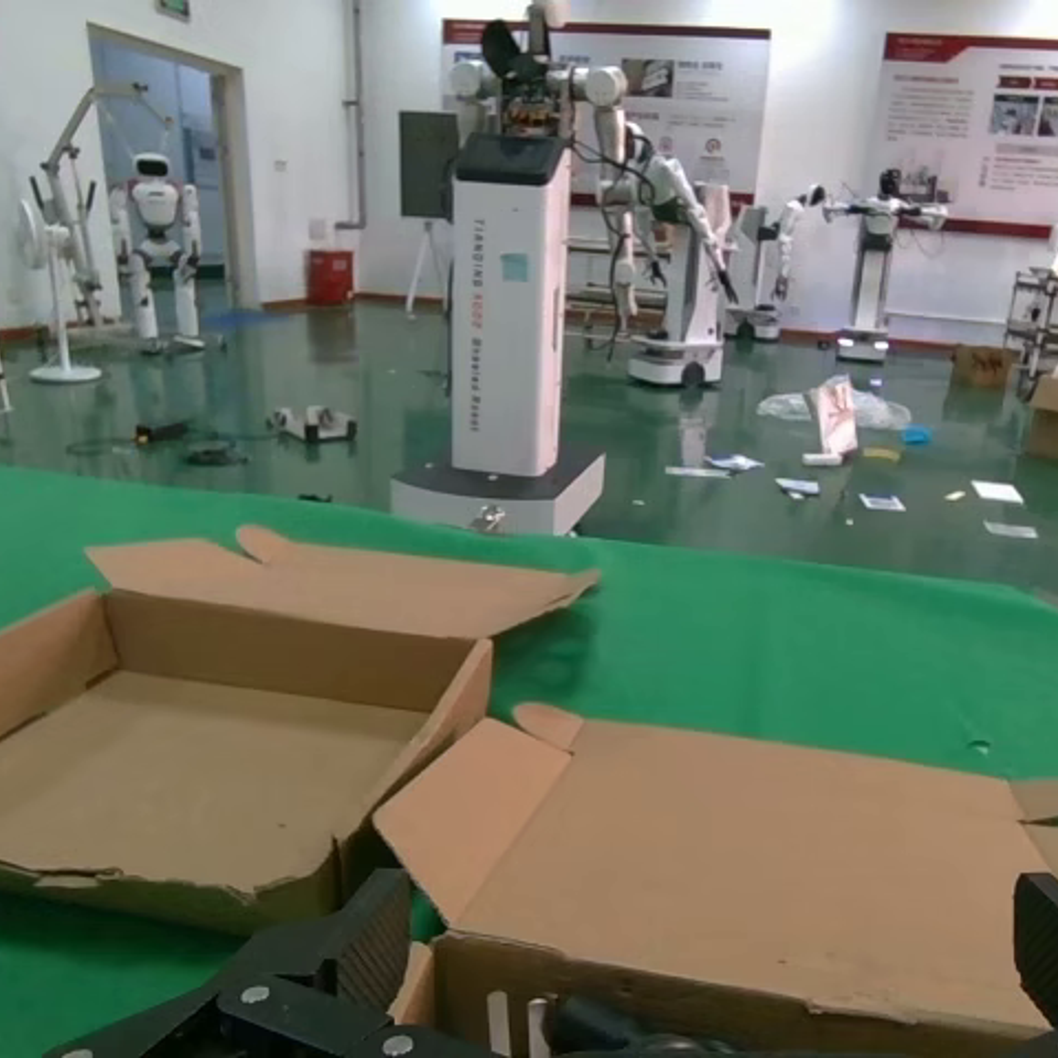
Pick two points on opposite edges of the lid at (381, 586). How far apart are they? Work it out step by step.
Physical span ≈ 30.7 cm
Opposite edges: (94, 549), (555, 609)
Span in pixels = √((555 - 94)² + (609 - 549)²) = 465 px
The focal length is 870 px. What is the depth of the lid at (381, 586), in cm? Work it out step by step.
Depth = focal length · physical span / span in pixels = 870 · 30.7 / 465 = 57.4 cm
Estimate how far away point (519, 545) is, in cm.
76.7
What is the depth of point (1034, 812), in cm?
45.3
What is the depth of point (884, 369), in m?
6.517
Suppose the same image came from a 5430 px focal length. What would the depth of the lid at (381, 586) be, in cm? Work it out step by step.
Depth = focal length · physical span / span in pixels = 5430 · 30.7 / 465 = 358.5 cm
